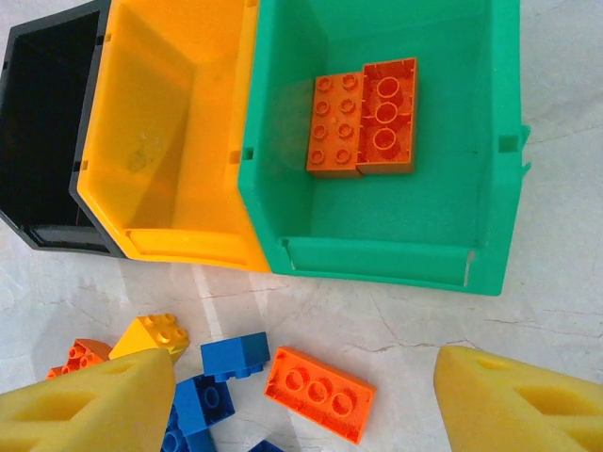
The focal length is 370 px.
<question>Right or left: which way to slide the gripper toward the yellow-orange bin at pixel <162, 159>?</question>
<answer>Left</answer>
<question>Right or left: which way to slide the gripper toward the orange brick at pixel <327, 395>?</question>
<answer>Right</answer>
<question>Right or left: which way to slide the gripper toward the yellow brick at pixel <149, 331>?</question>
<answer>Left</answer>
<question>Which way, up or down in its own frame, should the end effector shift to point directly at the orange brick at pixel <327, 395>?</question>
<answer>Down</answer>
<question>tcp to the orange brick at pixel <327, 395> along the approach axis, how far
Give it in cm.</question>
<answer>Around 8.2cm</answer>
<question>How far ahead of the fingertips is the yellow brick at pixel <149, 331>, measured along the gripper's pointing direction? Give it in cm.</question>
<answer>Around 13.0cm</answer>
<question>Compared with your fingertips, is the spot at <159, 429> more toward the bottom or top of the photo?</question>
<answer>Bottom</answer>
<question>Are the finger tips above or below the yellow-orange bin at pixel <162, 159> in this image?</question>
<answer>Below</answer>
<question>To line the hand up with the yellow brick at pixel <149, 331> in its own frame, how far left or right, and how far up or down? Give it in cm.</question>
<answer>10.5cm left, 10.6cm down</answer>
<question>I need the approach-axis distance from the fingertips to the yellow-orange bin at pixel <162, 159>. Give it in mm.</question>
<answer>Around 210mm</answer>
